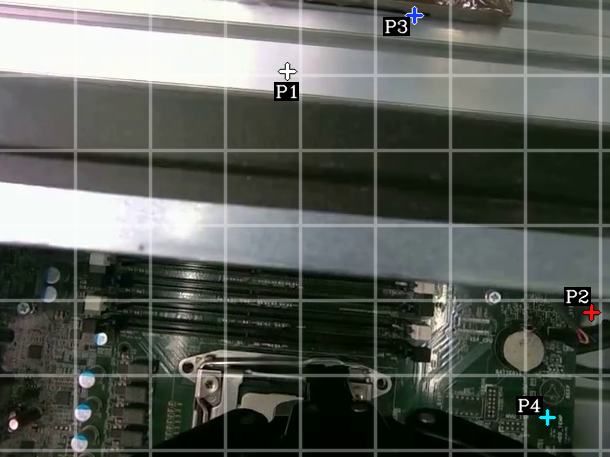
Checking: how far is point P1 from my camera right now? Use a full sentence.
From the lens, point P1 is about 0.227 metres away.
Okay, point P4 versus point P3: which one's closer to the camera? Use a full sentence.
Comparing how far point P4 and point P3 are from the camera, the nearer is point P4.
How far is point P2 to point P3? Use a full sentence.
The real-world distance between point P2 and point P3 is approximately 0.194 metres.
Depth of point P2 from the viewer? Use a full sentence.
Point P2 is at a depth of 0.206 metres.
